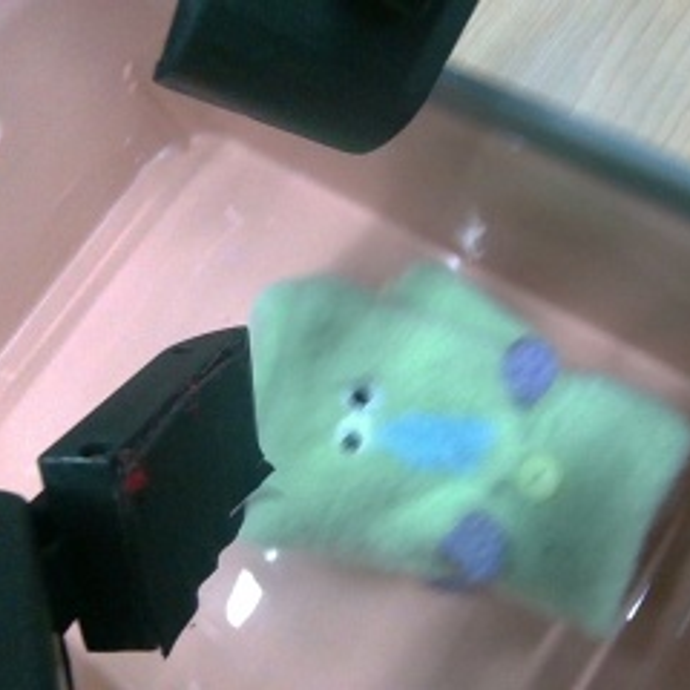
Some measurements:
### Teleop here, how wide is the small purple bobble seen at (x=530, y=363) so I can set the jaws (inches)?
About 0.6 inches, judging by the image.

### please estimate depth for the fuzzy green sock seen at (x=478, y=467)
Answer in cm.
14.7 centimetres or so.

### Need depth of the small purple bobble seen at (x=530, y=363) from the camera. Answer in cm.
Estimated at 15.2 centimetres.

